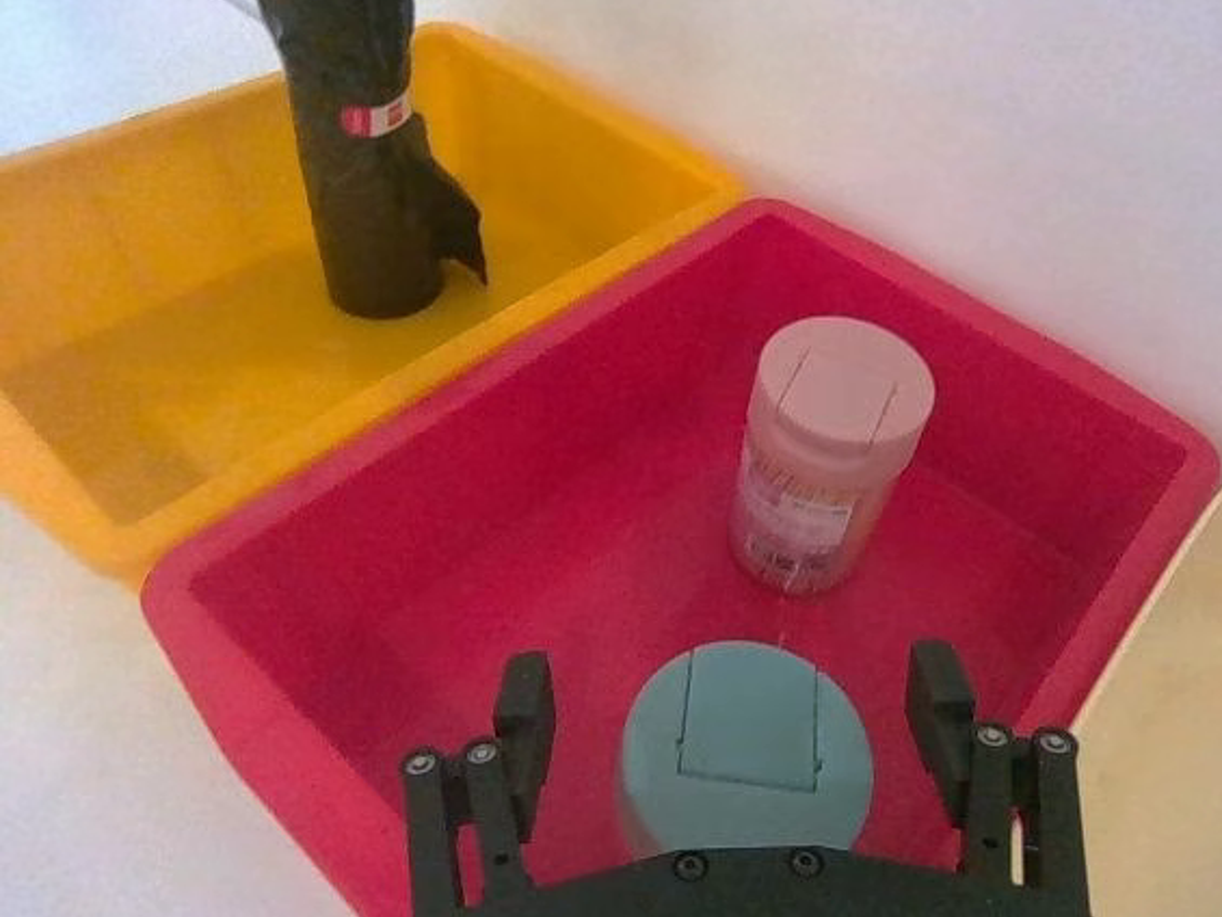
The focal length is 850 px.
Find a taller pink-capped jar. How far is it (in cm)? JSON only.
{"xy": [829, 453], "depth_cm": 22.7}
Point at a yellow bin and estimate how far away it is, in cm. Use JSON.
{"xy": [150, 461], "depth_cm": 29.6}
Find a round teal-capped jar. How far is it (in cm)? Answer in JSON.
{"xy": [747, 747], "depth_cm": 16.4}
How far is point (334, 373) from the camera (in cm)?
32.8
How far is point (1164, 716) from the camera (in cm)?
26.9
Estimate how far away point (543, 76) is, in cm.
35.4
